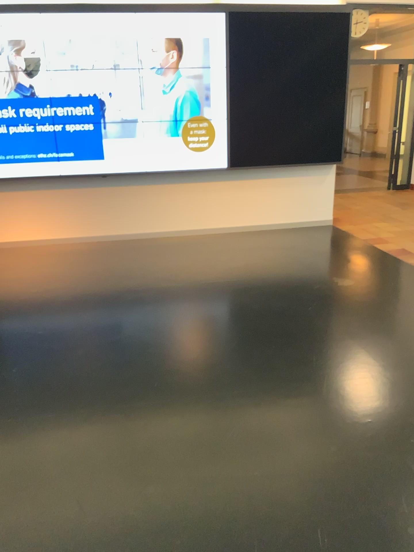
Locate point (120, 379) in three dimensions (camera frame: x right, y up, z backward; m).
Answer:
(-0.52, -0.67, -2.82)

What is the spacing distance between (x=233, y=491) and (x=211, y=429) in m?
0.42

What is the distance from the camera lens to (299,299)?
3.97m

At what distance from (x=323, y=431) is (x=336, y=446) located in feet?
0.38

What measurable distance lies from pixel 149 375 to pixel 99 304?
131cm

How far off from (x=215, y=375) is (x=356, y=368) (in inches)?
34.5

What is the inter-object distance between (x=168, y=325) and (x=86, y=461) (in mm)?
1485

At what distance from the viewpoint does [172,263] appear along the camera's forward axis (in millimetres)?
4965

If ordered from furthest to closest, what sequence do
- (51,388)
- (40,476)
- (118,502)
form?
1. (51,388)
2. (40,476)
3. (118,502)

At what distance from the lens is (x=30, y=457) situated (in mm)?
2197

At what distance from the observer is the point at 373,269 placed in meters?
4.69

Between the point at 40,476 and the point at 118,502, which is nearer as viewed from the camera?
the point at 118,502

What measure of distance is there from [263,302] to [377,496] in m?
2.14

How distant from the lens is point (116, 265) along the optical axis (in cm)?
497

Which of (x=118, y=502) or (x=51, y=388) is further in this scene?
(x=51, y=388)

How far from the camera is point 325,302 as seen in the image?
3916mm

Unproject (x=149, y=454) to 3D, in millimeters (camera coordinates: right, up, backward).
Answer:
(-271, -876, -2188)

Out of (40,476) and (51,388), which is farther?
(51,388)

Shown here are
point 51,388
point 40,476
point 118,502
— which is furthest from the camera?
point 51,388

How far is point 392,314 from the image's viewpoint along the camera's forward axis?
12.0ft

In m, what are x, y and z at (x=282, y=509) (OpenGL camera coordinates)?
(0.31, -0.97, -1.87)

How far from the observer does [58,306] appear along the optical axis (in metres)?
3.97

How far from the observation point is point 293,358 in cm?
303
